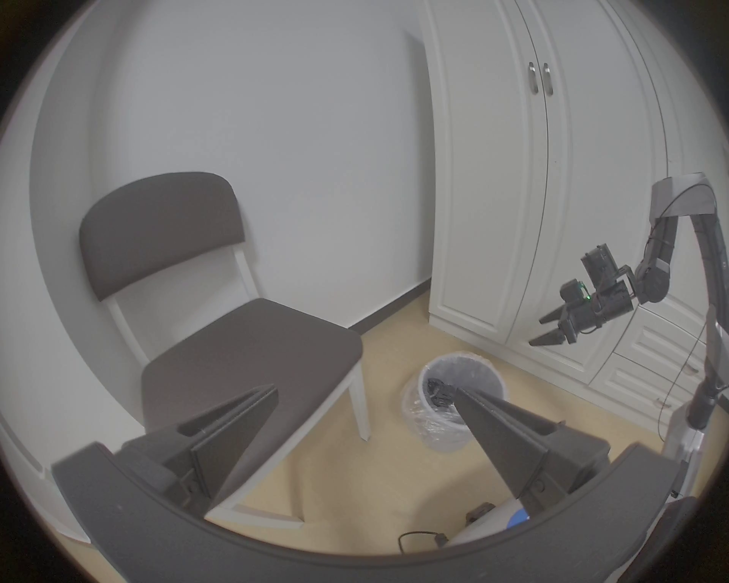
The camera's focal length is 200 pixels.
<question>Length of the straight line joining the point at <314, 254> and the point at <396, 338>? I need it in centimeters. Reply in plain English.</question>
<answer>Measured in 3D, the distance from the point at <314, 254> to the point at <396, 338> is 56.8 centimeters.</answer>
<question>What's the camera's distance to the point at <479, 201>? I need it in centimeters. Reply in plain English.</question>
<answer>From the viewpoint of this photo, the point at <479, 201> is 59.0 centimeters away.</answer>
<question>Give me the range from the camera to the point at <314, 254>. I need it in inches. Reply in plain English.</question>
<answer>The point at <314, 254> appears at a camera distance of 26.9 inches.</answer>
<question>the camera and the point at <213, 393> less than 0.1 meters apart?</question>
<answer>No.</answer>
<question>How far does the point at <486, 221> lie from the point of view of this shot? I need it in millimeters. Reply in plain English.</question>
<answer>Looking through the camera, the point at <486, 221> is about 600 millimeters away.</answer>
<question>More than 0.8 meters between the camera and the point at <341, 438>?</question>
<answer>No.</answer>
